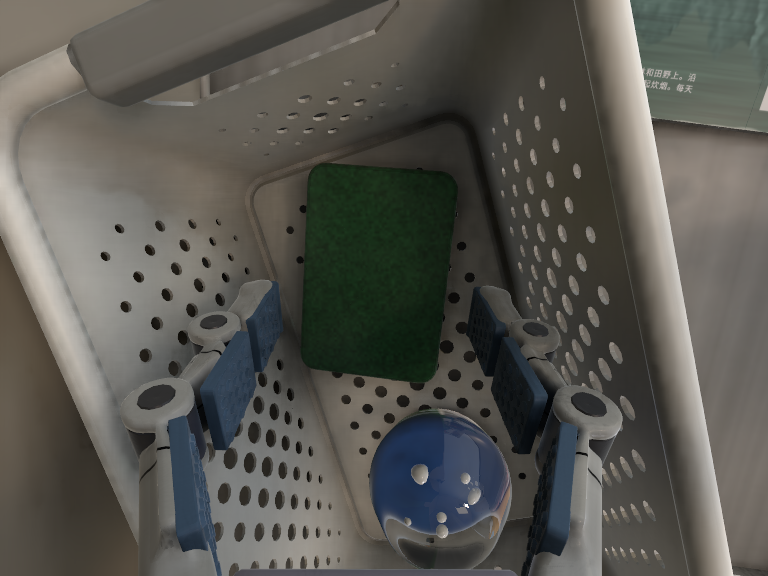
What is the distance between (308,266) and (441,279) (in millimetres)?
59

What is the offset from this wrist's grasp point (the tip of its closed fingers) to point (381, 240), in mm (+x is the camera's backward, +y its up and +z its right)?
(-23, 34, 2)

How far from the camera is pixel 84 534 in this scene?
0.151 meters

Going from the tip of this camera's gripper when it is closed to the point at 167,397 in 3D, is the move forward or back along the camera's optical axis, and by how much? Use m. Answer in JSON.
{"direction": "back", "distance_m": 0.053}

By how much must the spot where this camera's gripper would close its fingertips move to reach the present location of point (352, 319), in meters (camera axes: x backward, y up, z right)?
(-0.032, -0.001, -0.011)

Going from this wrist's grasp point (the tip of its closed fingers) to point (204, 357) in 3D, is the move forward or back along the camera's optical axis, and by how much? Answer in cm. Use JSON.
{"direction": "back", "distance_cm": 3.7}

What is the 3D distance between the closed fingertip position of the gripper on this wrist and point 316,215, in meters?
0.058

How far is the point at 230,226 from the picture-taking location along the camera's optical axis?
0.186m

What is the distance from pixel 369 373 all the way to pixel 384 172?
90mm

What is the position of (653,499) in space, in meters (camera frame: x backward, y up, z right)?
(-0.108, -0.061, 0.078)

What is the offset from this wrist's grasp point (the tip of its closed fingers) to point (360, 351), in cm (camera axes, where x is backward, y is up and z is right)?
(-3.4, -1.6, -0.8)

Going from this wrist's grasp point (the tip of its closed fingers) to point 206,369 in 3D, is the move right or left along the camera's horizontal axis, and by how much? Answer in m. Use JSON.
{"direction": "left", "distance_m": 0.044}

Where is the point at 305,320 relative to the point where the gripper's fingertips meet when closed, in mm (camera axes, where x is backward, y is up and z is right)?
(-35, -1, -33)

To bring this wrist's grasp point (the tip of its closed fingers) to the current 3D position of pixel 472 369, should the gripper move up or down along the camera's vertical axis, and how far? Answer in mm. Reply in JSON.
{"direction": "down", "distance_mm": 30}

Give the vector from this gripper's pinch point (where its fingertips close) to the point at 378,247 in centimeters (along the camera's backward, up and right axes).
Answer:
(-2.4, 3.1, 0.1)

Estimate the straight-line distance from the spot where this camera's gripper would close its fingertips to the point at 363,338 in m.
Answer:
0.035

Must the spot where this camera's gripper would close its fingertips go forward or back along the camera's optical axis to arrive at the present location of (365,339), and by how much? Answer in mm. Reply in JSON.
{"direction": "forward", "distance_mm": 33}

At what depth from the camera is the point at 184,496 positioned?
0.067 metres

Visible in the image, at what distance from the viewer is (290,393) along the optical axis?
0.221m
